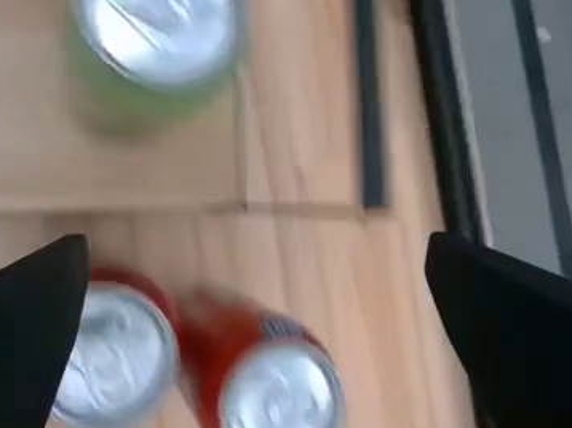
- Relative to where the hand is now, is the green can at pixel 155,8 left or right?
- In the photo, the green can at pixel 155,8 is found to the left of the gripper.
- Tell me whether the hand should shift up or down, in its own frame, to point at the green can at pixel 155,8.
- For pointing at the green can at pixel 155,8, the required vertical shift in the gripper's own frame is up.
